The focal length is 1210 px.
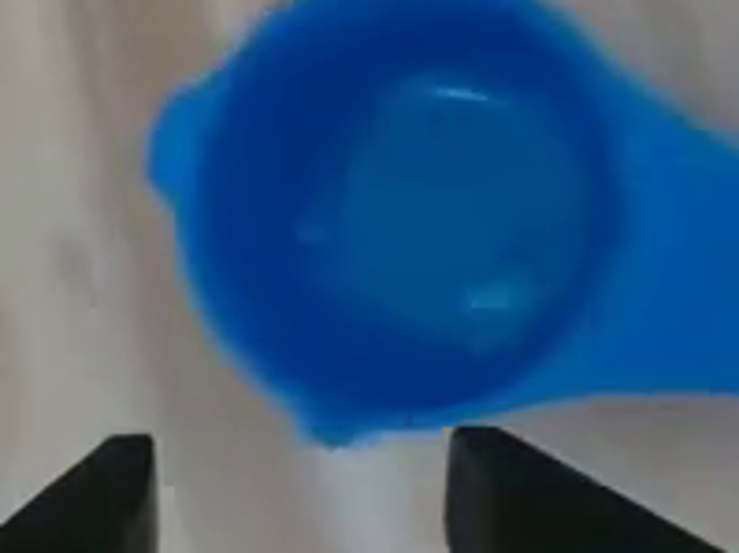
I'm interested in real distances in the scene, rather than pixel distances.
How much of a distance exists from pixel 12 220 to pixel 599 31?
141 millimetres

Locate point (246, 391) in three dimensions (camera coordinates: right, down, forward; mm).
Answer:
(-28, 26, 266)

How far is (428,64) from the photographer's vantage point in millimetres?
240

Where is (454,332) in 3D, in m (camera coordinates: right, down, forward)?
(0.016, 0.011, 0.244)

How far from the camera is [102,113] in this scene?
0.279 metres

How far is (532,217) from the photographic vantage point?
24.2 centimetres

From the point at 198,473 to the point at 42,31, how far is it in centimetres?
11.3

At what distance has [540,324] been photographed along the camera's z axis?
23.5 centimetres

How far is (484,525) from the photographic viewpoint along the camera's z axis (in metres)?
0.096

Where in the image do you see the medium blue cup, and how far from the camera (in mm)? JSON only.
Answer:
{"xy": [417, 261], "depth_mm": 247}

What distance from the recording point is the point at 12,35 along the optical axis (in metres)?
0.286

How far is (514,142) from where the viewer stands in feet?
0.797

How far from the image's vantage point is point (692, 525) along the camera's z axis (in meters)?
0.241

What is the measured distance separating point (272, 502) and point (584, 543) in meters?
0.187
